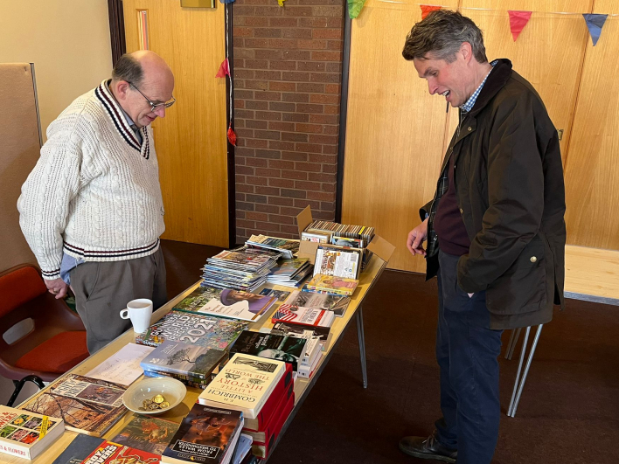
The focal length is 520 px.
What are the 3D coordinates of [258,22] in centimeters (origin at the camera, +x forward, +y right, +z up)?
(386, -38, 157)

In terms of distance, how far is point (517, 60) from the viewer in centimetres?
357

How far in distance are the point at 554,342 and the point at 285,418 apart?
8.01ft

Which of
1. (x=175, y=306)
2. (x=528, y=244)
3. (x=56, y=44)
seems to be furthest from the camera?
(x=56, y=44)

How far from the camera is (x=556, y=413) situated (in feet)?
8.30

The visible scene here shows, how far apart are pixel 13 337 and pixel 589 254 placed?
2.91m

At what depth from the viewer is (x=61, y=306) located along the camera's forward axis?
7.61 ft

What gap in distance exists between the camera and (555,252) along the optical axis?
1623mm

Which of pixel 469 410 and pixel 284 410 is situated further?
pixel 469 410

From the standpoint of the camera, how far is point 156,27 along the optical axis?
4151 millimetres

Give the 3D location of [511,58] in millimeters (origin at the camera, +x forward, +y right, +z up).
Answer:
(3599, 1396, 1205)

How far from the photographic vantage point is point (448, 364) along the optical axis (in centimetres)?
204

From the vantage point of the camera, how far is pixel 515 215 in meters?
1.46

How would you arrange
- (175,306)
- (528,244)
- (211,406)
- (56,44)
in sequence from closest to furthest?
1. (211,406)
2. (528,244)
3. (175,306)
4. (56,44)

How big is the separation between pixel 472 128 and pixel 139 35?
11.5 ft

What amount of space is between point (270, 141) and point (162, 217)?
7.23ft

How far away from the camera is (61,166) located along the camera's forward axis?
167cm

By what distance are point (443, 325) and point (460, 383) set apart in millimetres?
274

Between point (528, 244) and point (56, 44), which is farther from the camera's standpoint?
point (56, 44)

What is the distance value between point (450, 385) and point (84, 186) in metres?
1.55

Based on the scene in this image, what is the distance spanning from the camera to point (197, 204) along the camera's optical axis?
4.54 m

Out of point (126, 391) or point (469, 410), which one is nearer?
point (126, 391)

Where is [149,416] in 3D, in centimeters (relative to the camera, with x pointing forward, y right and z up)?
(129, -40, -46)
